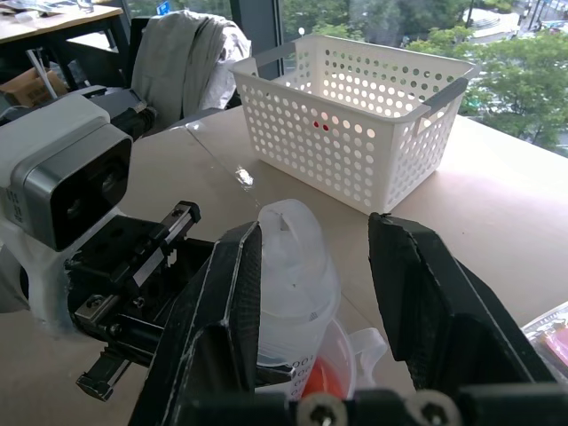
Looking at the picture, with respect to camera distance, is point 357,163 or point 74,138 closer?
point 74,138

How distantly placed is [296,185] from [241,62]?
0.18 m

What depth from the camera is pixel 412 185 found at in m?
0.40

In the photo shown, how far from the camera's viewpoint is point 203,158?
0.54 meters

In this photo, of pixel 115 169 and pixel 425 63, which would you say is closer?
pixel 115 169

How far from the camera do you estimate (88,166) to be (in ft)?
0.38

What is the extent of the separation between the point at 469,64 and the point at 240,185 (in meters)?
0.31

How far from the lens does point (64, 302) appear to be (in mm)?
148

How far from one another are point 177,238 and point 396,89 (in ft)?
1.29

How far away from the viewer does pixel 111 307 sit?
0.14 meters

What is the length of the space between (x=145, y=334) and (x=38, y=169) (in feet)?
0.23

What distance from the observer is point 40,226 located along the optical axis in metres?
0.12

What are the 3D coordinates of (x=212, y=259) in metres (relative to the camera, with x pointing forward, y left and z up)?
(0.076, 0.014, -0.010)

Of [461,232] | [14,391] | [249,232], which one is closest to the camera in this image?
[249,232]

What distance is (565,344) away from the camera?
25.6 cm

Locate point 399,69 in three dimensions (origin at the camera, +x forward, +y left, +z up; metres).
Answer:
(0.443, -0.155, 0.180)

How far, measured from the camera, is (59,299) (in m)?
0.15

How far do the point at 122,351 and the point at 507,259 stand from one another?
35.9 centimetres

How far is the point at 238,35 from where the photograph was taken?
3.548ft

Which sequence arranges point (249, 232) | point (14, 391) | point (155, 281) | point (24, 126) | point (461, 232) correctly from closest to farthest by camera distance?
point (249, 232) < point (24, 126) < point (155, 281) < point (14, 391) < point (461, 232)

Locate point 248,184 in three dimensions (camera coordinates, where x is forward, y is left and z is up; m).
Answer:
(0.483, 0.040, 0.037)

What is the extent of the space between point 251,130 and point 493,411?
469 mm

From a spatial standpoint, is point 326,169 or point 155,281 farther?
point 326,169
